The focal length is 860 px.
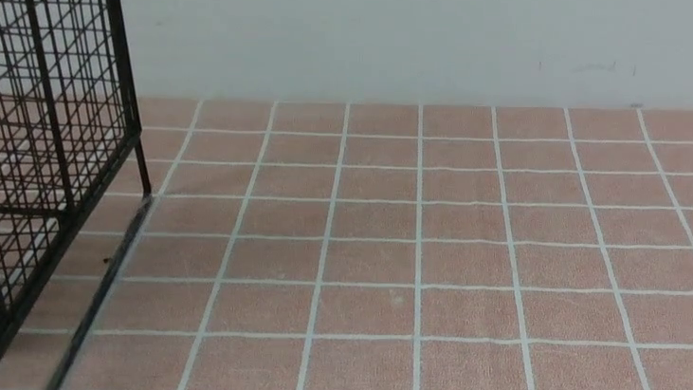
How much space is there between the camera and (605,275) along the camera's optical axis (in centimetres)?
39.9

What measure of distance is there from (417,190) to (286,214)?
0.243 ft

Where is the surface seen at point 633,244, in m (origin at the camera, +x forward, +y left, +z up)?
(0.422, -0.144, -0.024)

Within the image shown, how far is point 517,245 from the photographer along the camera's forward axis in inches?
16.68

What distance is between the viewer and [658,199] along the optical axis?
459mm

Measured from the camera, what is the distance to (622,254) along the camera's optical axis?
41.4 cm

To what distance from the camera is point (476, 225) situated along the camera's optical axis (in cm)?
44.1

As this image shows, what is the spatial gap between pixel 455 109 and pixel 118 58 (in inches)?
8.79

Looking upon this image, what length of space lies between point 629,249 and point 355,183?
0.153 m

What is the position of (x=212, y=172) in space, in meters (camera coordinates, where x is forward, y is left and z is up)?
(0.498, 0.075, 0.012)

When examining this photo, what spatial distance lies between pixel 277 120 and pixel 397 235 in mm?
155

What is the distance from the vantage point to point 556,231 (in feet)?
1.426

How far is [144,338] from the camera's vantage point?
371 mm

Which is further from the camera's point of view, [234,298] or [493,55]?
[493,55]

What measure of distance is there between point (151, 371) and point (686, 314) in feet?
0.761

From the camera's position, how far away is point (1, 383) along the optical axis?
0.348 metres

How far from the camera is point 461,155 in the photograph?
51.0 centimetres

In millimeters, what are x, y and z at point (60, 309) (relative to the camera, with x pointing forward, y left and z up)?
(389, 126, -51)

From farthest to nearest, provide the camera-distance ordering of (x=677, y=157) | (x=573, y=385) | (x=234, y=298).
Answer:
(x=677, y=157) → (x=234, y=298) → (x=573, y=385)

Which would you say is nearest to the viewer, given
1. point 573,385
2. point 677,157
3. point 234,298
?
point 573,385

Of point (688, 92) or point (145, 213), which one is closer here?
point (145, 213)

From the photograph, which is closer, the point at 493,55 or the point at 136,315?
the point at 136,315

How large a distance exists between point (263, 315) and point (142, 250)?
8.3 cm
